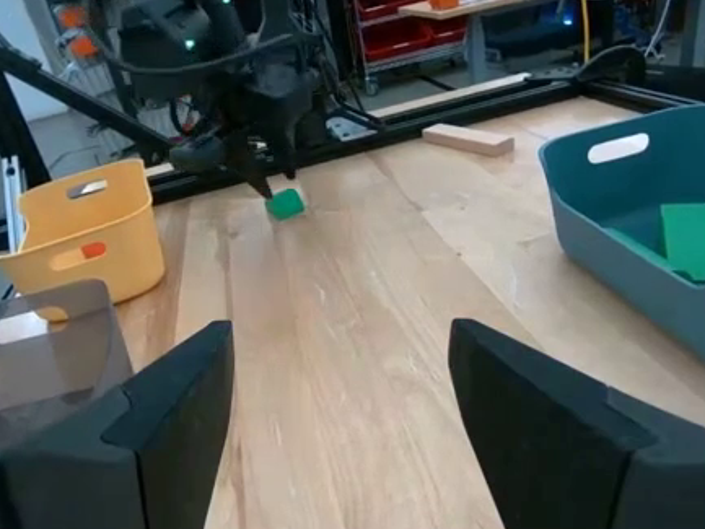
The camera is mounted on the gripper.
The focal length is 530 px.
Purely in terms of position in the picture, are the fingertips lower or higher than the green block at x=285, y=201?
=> Lower.
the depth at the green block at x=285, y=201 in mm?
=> 551
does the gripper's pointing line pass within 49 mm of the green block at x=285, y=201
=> No.
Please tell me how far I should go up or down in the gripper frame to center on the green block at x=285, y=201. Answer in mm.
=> 91 down
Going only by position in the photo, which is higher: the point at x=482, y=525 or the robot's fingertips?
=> The robot's fingertips.
